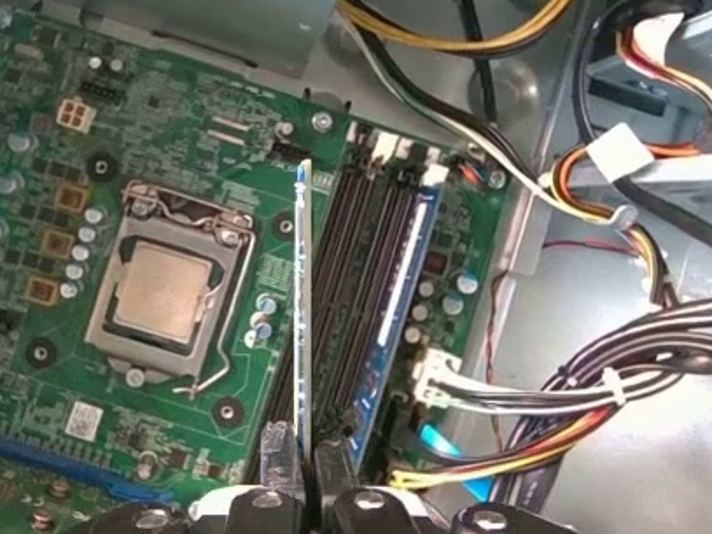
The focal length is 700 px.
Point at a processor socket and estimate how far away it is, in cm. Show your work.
Pixel: (172, 281)
Edges: (148, 381), (198, 200)
Span in the image = sqrt((198 - 148)**2 + (381 - 200)**2) = 188 px
Physical span ~ 7.1 cm
Distance = focal length * physical span / span in the image = 700 * 7.1 / 188 = 26.4 cm
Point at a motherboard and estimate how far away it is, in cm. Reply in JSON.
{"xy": [56, 333], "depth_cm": 26.6}
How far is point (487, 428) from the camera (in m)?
0.282
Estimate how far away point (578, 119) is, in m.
0.219
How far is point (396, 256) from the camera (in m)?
0.267
